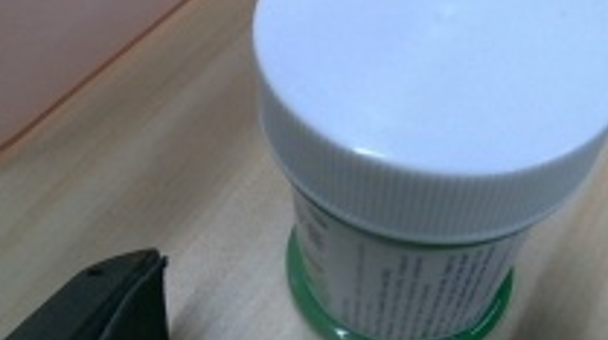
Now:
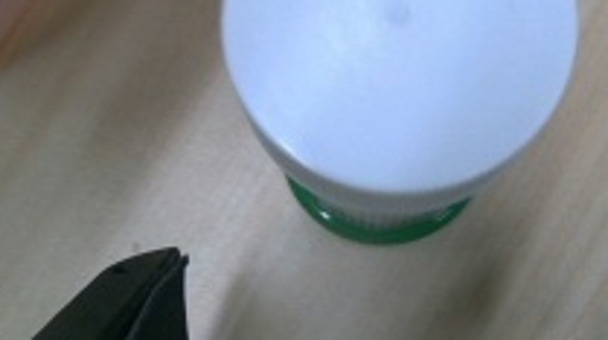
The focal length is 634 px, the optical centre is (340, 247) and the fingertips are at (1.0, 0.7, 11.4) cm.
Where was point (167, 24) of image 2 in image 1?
[179, 141]
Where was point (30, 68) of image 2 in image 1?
[27, 172]
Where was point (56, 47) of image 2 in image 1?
[60, 155]
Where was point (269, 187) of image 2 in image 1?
[270, 300]
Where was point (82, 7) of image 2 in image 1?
[95, 122]
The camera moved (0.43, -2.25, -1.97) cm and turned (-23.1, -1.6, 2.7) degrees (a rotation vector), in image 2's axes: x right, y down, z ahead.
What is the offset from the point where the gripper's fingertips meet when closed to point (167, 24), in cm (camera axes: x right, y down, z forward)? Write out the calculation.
Same point in image 1: (179, 141)
Lens distortion: small
Without the rotation = (179, 141) rotated by (23.1, 1.6, -2.7) degrees = (161, -147)
Parallax in y = -147 − 24 = -171 px
Pixels from centre = -147 − 247 = -394 px
Depth = (focal length × move down − pixels from centre × move ahead) ÷ parallax = (634 × (-2.25) − (-394) × (-1.97)) ÷ (-171) = (-1426.5 − 776.18) ÷ (-171) = -2202.68 ÷ (-171) = 12.9 cm
Right of the camera = (x − centre x) × depth ÷ focal length = (167 − 340) × 12.9 ÷ 634 = -3.5 cm
Down from the camera = (y − centre y) × depth ÷ focal length = (24 − 247) × 12.9 ÷ 634 = -4.5 cm
Offset = (right, down, depth) − fingertips = (-3.5, -4.5, 12.9) − (1.0, 0.7, 11.4) = (-4.5, -5.2, 1.5) cm
Between the fingers? no
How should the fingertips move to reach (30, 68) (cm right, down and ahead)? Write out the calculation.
Same point in image 1: (27, 172)
Lens distortion: small
Without the rotation = (27, 172) rotated by (23.1, 1.6, -2.7) degrees = (-2, -96)
Parallax in y = -96 − 68 = -164 px
Pixels from centre = -96 − 247 = -343 px
Depth = (focal length × move down − pixels from centre × move ahead) ÷ parallax = (634 × (-2.25) − (-343) × (-1.97)) ÷ (-164) = (-1426.5 − 675.71) ÷ (-164) = -2102.21 ÷ (-164) = 12.8 cm
Right of the camera = (x − centre x) × depth ÷ focal length = (30 − 340) × 12.8 ÷ 634 = -6.3 cm
Down from the camera = (y − centre y) × depth ÷ focal length = (68 − 247) × 12.8 ÷ 634 = -3.6 cm
Offset = (right, down, depth) − fingertips = (-6.3, -3.6, 12.8) − (1.0, 0.7, 11.4) = (-7.3, -4.3, 1.4) cm
Between the fingers? no
